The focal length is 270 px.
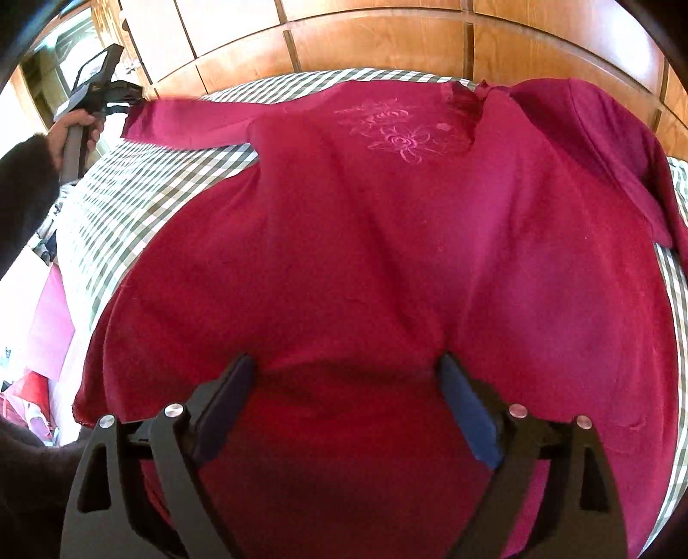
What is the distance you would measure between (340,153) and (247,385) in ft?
0.520

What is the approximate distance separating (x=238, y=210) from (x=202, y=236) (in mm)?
30

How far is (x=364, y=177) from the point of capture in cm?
15.9

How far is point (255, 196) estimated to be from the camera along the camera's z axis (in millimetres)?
163

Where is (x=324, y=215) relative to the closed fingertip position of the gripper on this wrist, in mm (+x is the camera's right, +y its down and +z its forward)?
(-12, -77, 13)

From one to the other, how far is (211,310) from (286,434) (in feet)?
0.254

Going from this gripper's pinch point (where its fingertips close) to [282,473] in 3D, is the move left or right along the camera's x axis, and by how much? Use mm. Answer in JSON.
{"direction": "left", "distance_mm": 28}

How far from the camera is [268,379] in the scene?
118 mm

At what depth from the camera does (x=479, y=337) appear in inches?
4.44

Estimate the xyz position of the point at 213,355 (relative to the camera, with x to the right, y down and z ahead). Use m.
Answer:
(-0.068, 0.035, 0.123)

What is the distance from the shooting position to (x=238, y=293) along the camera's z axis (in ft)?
0.446

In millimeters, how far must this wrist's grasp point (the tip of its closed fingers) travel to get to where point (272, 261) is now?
65

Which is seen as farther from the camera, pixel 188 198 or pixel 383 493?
pixel 188 198

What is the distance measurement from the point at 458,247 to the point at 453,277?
0.69 inches

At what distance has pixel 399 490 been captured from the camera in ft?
0.275

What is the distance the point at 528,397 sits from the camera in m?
0.092

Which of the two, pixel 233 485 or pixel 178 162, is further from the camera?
pixel 178 162

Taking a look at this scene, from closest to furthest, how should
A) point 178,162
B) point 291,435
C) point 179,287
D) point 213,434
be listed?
point 213,434, point 291,435, point 179,287, point 178,162

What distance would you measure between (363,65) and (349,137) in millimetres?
422

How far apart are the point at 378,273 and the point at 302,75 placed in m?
0.554

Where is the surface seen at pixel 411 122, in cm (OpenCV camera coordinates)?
(5.7, -14.0, 18.6)

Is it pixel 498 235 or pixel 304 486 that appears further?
pixel 498 235

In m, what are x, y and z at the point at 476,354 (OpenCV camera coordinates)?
(0.062, 0.031, 0.110)

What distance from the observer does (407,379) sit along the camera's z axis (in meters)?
0.110

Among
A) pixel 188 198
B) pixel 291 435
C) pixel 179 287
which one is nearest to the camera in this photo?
pixel 291 435

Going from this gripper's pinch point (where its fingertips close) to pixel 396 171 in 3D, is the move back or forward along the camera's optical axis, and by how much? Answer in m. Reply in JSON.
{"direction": "forward", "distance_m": 0.031}

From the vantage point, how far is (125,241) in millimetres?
222
